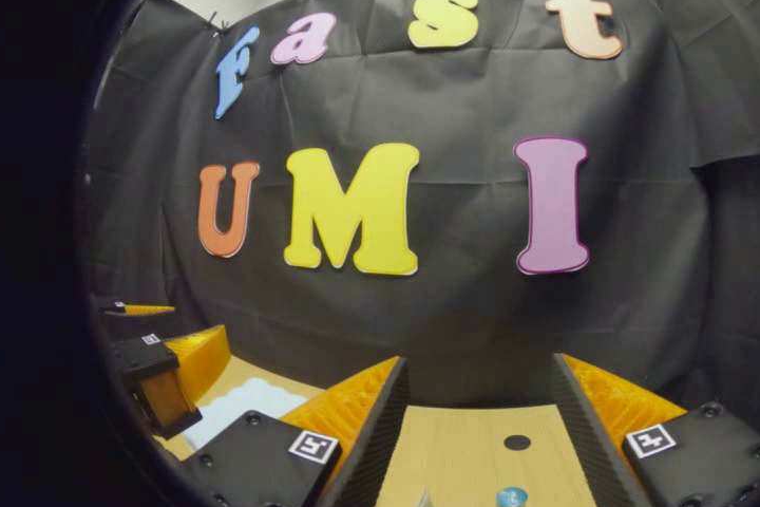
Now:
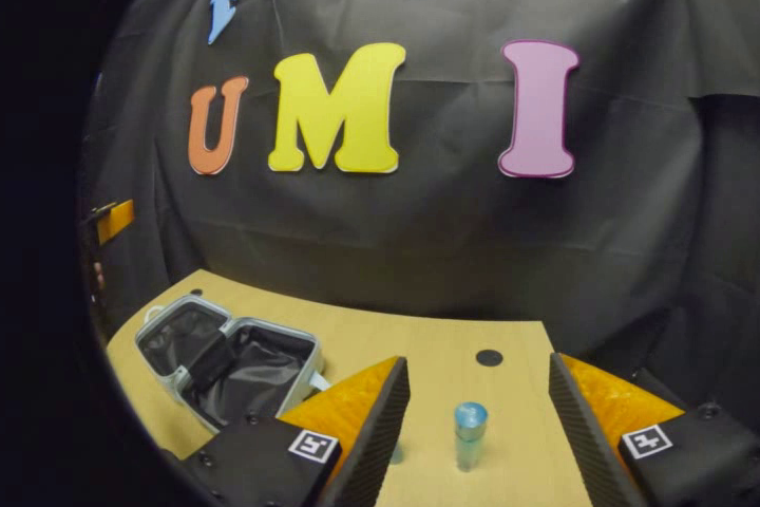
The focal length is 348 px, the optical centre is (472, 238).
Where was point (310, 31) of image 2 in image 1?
[321, 123]
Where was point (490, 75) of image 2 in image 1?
[503, 175]
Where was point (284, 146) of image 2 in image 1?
[300, 242]
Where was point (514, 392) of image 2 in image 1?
[546, 475]
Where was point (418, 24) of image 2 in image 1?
[429, 122]
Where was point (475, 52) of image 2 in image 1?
[487, 150]
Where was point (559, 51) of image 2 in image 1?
[568, 145]
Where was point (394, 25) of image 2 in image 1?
[405, 122]
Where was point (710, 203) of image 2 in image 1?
[721, 272]
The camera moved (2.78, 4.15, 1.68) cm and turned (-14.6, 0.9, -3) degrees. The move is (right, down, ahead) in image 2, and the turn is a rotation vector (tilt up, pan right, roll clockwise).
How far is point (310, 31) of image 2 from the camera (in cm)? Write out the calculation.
In image 1: (321, 123)
Lens distortion: too large to triangulate
Depth ~ 58.5 cm
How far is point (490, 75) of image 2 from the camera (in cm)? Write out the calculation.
In image 1: (503, 175)
Lens distortion: too large to triangulate
Depth ~ 61.9 cm
